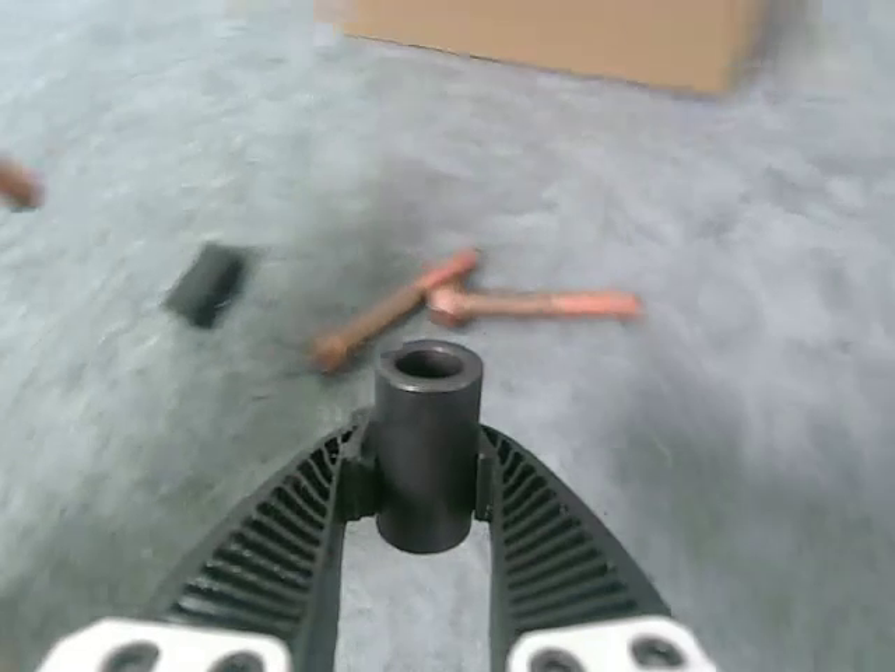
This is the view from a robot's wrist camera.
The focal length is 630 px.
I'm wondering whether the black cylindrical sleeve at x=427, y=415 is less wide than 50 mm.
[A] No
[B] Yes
[B]
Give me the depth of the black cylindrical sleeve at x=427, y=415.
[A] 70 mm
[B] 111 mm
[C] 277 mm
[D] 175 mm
[B]
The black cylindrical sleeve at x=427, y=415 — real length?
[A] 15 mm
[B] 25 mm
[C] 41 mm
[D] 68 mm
[C]
